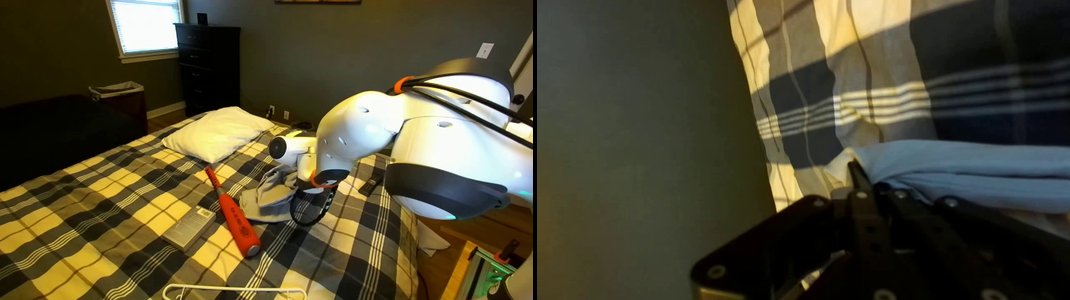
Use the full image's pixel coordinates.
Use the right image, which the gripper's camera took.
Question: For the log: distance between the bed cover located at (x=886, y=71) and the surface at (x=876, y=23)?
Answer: 0.052 m

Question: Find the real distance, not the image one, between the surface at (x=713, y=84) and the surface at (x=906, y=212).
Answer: 1.466 m

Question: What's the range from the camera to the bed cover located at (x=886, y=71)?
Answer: 0.338 m

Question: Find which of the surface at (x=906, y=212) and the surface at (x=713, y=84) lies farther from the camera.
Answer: the surface at (x=713, y=84)

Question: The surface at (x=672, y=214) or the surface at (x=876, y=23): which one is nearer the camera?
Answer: the surface at (x=876, y=23)

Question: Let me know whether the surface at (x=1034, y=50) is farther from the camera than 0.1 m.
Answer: yes

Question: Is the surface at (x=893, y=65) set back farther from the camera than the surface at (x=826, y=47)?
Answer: no

